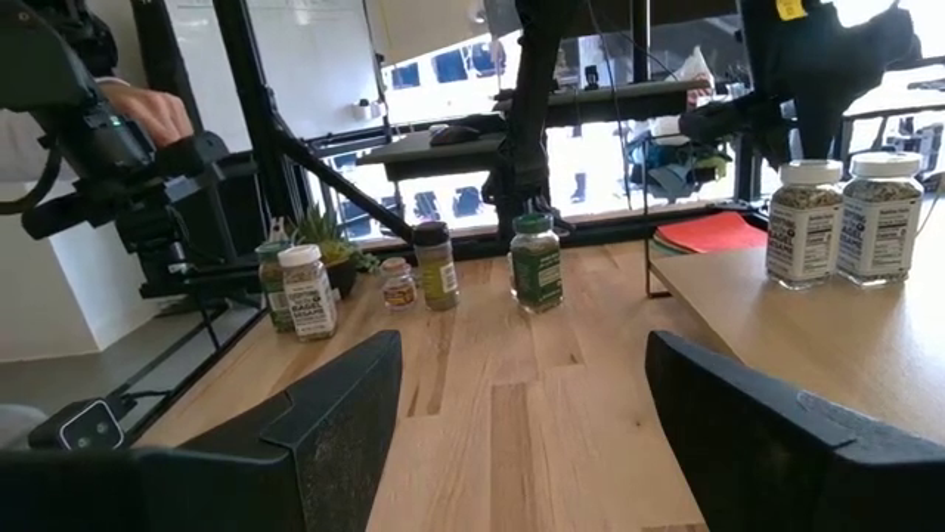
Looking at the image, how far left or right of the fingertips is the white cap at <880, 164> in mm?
right 311
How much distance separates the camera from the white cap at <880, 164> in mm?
383
